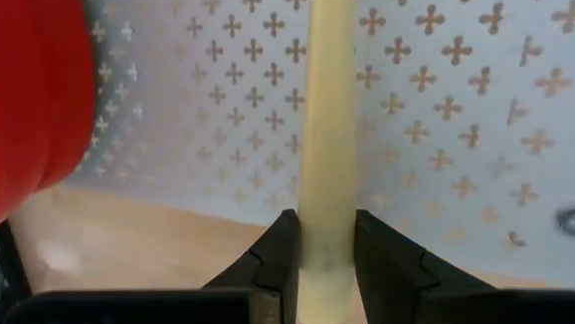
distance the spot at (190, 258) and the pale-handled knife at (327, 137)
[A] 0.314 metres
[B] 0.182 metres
[A] 0.314 metres
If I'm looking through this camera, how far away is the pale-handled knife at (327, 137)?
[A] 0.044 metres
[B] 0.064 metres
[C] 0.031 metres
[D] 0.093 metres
[D] 0.093 metres
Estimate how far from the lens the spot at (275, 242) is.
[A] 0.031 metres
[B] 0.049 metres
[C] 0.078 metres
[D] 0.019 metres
[C] 0.078 metres
